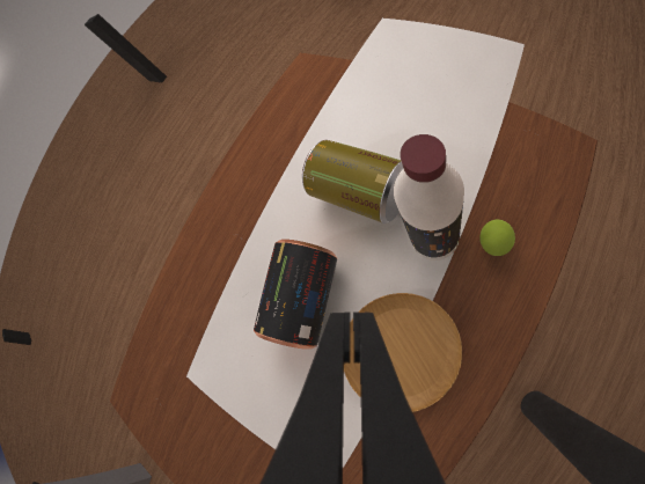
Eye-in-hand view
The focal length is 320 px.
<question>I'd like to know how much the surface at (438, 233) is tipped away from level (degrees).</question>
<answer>about 90 degrees</answer>
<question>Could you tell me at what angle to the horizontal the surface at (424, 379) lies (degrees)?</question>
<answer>about 0 degrees</answer>
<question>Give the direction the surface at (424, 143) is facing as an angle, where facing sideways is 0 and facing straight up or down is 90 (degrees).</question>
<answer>about 90 degrees</answer>
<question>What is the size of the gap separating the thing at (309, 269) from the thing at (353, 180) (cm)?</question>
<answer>about 5.2cm</answer>
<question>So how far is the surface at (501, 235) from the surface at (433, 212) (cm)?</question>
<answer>about 12.2cm</answer>
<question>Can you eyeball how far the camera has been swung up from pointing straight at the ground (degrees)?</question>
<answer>about 27 degrees</answer>
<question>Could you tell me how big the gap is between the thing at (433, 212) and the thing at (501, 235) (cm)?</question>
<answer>about 2.3cm</answer>
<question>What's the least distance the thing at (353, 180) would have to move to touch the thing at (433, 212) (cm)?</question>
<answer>about 2.2cm</answer>
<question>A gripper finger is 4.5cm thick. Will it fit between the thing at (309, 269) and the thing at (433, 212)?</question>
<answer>yes</answer>
